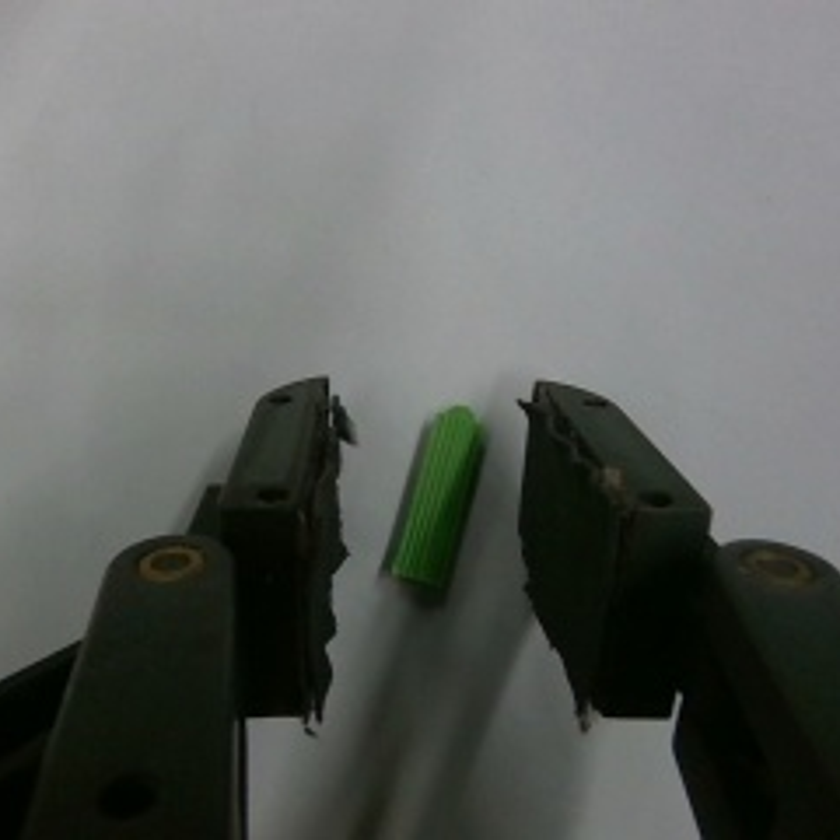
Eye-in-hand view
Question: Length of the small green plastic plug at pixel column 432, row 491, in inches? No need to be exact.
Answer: 1 in

